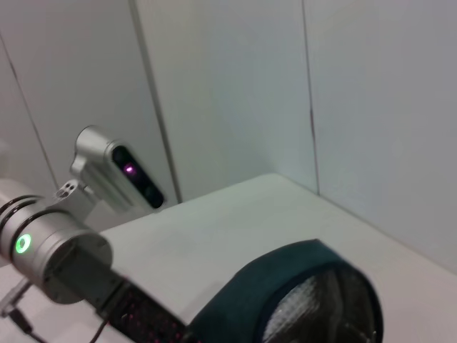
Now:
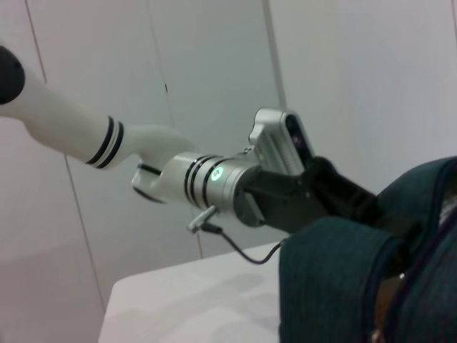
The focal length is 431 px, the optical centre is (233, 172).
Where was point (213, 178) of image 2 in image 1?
[18, 249]
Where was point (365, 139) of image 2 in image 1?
[222, 93]
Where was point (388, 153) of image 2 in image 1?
[243, 114]
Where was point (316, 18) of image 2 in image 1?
out of view
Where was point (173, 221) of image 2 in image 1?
[23, 164]
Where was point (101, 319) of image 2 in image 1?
out of view
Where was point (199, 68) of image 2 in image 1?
out of view
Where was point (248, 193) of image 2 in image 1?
[65, 274]
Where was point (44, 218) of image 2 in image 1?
out of view
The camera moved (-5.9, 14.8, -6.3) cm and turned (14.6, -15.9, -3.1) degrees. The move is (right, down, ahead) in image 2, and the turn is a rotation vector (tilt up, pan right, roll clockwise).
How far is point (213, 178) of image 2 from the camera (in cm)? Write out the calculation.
In image 1: (18, 249)
Lens distortion: small
Without the rotation = (18, 249) rotated by (-14.6, 15.9, 3.1) degrees = (136, 349)
Shift in y = 349 - 178 = 171 px
Pixels from centre = 349 - 172 = 177 px
Depth = (focal length · move down - pixels from centre · move ahead) / shift = (431 · 14.8 - 177 · (-6.3)) / 171 = (6378.8 - (-1115.1)) / 171 = 7493.9 / 171 = 43.8 cm
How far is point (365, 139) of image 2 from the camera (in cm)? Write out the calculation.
In image 1: (222, 93)
Lens distortion: small
Without the rotation = (222, 93) rotated by (-14.6, 15.9, 3.1) degrees = (345, 206)
Shift in y = 206 - 139 = 67 px
Pixels from centre = 206 - 172 = 34 px
Depth = (focal length · move down - pixels from centre · move ahead) / shift = (431 · 14.8 - 34 · (-6.3)) / 67 = (6378.8 - (-214.2)) / 67 = 6593 / 67 = 98.4 cm
